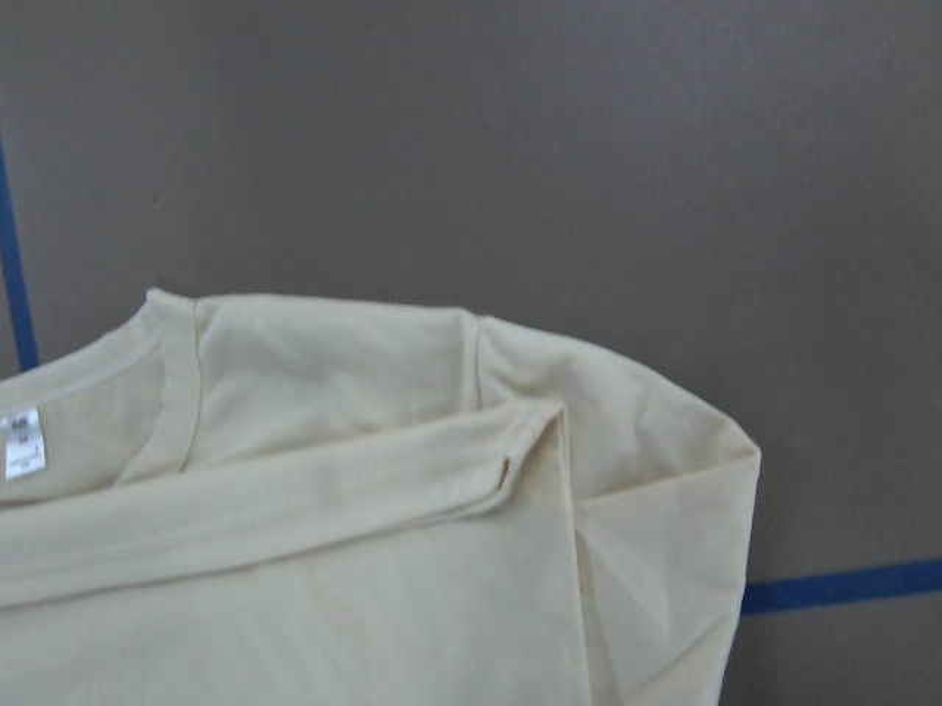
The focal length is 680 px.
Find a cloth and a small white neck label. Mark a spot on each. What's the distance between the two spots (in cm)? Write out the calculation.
Cloth: pixel (309, 500), depth ≈ 24.8 cm
Small white neck label: pixel (21, 427), depth ≈ 28.3 cm
Difference in the image plane ≈ 13.1 cm
Depth difference = 28.3 - 24.8 = 3.5 cm
Straight-line distance = √(difference in the image plane² + depth difference²) = √(13.1² + 3.5²) = 13.6 cm
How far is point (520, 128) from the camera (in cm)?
23.7
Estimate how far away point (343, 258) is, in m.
0.252
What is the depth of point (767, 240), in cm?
21.8
